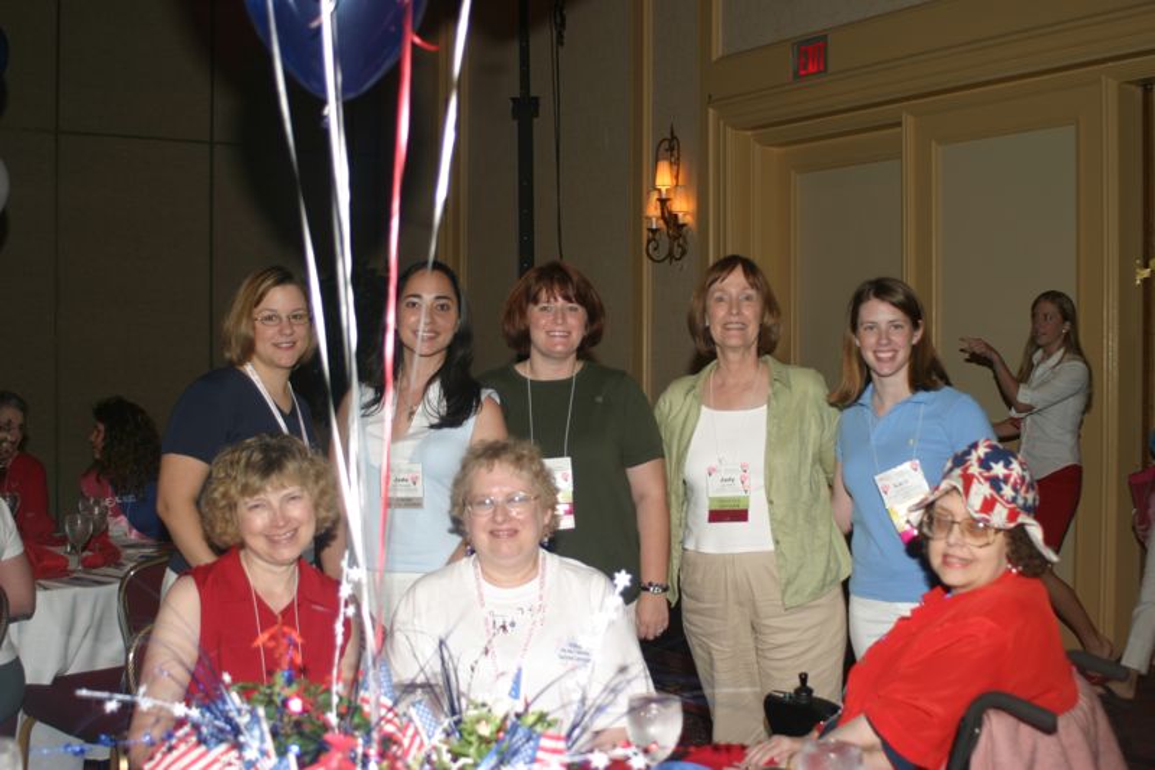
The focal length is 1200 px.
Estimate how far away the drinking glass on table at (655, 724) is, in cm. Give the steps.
Edge pixels: (655, 693), (655, 763)
True span ≈ 8.9 cm
Apparent span = 763 - 693 = 70 px
Distance from the camera = focal length * true span / apparent span = 1200 * 8.9 / 70 = 152.6 cm
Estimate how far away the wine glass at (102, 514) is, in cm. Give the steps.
Edge pixels: (102, 497), (102, 533)
True span ≈ 12.0 cm
Apparent span = 533 - 497 = 36 px
Distance from the camera = focal length * true span / apparent span = 1200 * 12.0 / 36 = 400.0 cm
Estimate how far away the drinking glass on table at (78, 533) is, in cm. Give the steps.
Edge pixels: (80, 511), (78, 556)
True span ≈ 15.0 cm
Apparent span = sqrt((80 - 78)^2 + (556 - 511)^2) = 45 px
Distance from the camera = focal length * true span / apparent span = 1200 * 15.0 / 45 = 400.0 cm
